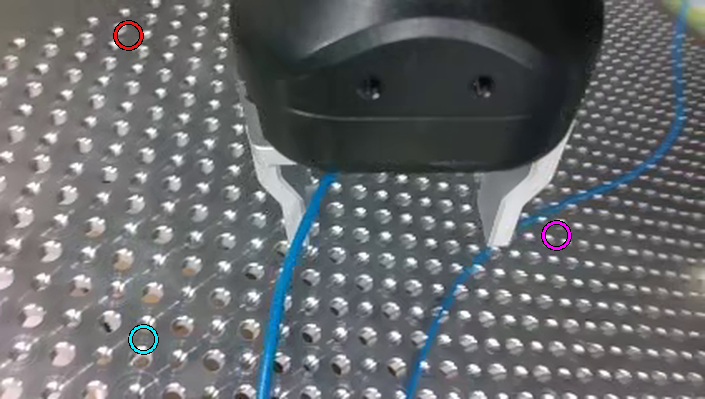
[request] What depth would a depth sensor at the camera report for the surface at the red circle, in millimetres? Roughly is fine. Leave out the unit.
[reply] 287
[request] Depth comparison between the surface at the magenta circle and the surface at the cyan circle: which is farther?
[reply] surface at the magenta circle
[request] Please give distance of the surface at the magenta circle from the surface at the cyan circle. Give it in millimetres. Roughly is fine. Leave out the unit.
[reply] 250
